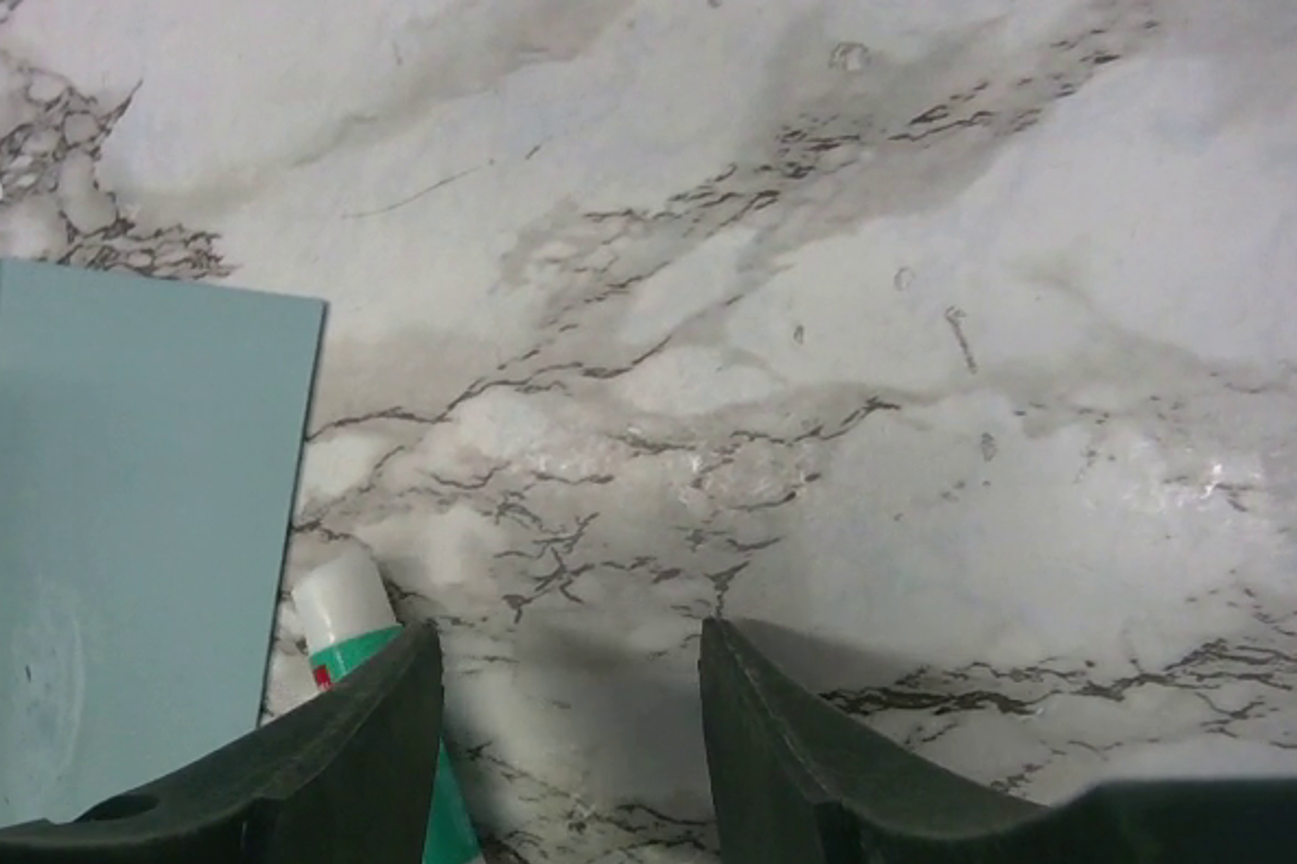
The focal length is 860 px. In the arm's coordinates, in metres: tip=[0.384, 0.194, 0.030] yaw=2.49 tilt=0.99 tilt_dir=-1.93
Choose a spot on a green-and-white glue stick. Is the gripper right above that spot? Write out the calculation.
Green-and-white glue stick: pixel (342, 600)
Going straight down, the gripper lands at: (602, 638)
Error right in the picture ≈ -0.048 m
Error up in the picture ≈ 0.007 m
Picture right, in the arm's axes = (cos(yaw), sin(yaw)) = (cos(2.49), sin(2.49)) = (-0.795, 0.606)
Picture up, in the arm's axes = (-sin(yaw), cos(yaw)) = (-0.606, -0.795)
Move = error right × picture right + error up × picture up = -0.048 × (-0.795, 0.606) + 0.007 × (-0.606, -0.795) = (0.034, -0.035) m
Goal = tip + move = (0.384, 0.194) + (0.034, -0.035) = (0.418, 0.159) m
Length of the move = √(0.034² + (-0.035)²) = 0.049 m
Lined up (within 0.02 m)? 0.049 ≥ 0.02, so no
